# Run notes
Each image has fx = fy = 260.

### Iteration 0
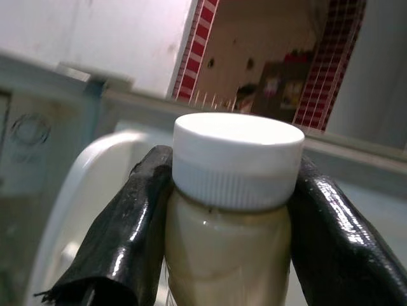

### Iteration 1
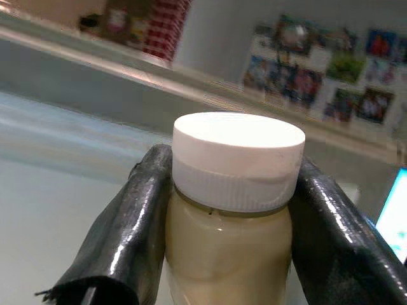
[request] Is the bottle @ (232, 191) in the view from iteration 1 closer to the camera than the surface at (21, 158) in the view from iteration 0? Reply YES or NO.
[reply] YES
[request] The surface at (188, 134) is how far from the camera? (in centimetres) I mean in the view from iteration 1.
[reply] approximately 6.2 cm
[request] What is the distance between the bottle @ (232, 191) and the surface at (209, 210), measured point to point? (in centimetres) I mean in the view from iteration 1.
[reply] approximately 0.8 cm
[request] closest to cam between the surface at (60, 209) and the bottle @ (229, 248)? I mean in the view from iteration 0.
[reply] the bottle @ (229, 248)
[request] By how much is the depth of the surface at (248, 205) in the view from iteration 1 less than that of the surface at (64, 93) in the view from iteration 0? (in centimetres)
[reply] 21.4 cm
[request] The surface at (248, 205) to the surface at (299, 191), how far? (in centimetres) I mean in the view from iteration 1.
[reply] approximately 1.9 cm
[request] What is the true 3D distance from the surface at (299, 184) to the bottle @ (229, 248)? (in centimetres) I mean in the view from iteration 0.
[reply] approximately 2.6 cm
